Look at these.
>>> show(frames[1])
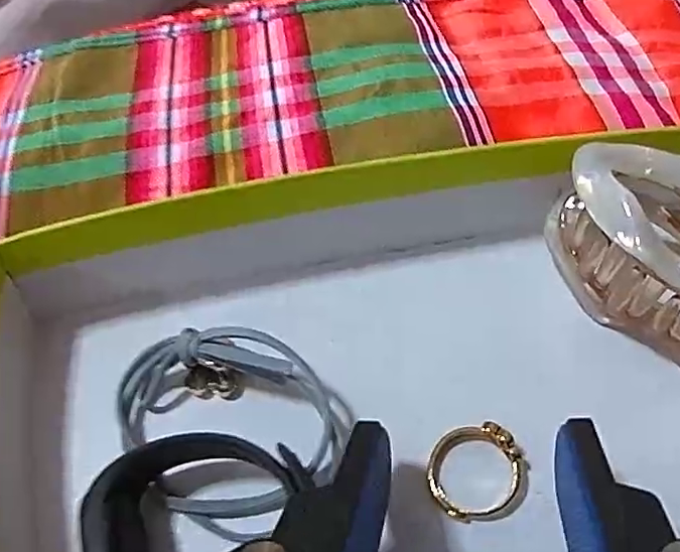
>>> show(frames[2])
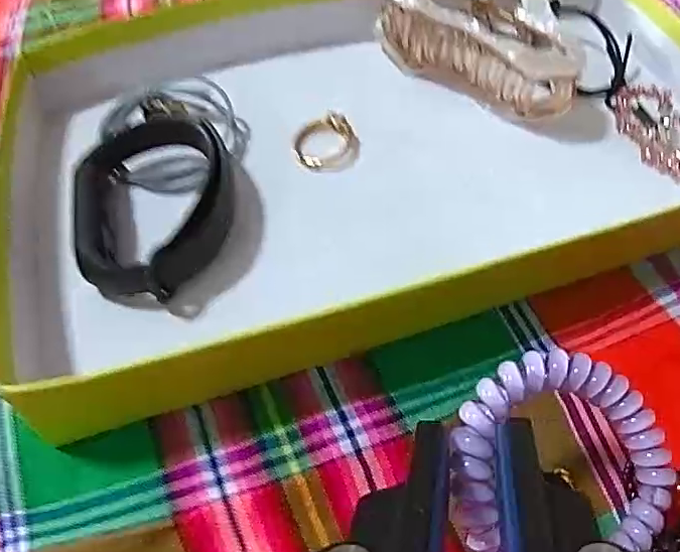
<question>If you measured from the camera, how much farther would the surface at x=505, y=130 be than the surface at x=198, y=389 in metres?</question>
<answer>roughly 0.069 m</answer>
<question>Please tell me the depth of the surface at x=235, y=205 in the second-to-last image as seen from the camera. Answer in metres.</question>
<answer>roughly 0.149 m</answer>
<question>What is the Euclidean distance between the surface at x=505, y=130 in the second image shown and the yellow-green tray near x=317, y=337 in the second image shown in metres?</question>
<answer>roughly 0.123 m</answer>
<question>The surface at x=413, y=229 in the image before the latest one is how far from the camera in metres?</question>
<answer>roughly 0.165 m</answer>
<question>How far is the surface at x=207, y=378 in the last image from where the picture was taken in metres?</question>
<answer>roughly 0.155 m</answer>
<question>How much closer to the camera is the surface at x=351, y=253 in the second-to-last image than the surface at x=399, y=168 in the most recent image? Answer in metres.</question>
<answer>0.049 m</answer>
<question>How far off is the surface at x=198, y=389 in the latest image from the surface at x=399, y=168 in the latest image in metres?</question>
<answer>roughly 0.106 m</answer>
